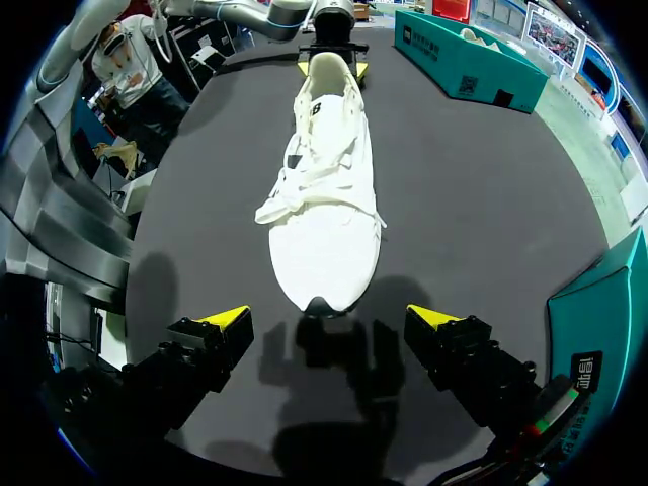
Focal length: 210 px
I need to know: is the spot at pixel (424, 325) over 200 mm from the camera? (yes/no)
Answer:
no
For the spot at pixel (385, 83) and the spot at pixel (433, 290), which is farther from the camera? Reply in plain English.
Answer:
The spot at pixel (385, 83), by depth.
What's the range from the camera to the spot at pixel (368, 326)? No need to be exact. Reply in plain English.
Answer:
Looks like 187 mm.
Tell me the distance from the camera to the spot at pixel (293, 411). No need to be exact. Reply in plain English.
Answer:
Maybe 155 mm.
